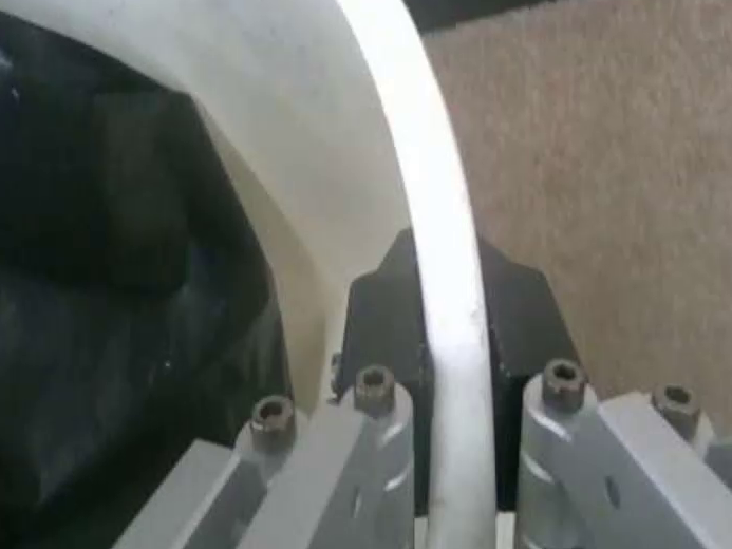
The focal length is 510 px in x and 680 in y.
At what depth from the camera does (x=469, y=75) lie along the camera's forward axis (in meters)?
0.458

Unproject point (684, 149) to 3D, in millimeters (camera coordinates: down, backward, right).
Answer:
(-71, -368, 241)

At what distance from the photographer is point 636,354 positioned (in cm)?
35.4

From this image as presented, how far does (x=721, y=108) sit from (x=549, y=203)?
0.444 feet

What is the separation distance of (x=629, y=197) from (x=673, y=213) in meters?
0.032

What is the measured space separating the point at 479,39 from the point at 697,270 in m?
0.236

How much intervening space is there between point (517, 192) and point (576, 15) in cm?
13.1

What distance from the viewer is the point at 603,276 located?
374 mm

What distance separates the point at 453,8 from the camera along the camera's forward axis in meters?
0.462

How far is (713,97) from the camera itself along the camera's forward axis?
1.203 ft

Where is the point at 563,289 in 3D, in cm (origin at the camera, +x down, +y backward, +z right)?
(0.9, -38.5, 15.2)

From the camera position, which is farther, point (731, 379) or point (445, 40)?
point (445, 40)

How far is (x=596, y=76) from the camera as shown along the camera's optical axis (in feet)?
1.339

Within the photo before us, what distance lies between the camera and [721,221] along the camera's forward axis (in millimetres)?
348

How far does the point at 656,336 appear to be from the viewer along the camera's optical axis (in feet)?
1.150

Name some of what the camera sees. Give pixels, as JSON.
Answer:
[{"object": "bag", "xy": [47, 301]}]
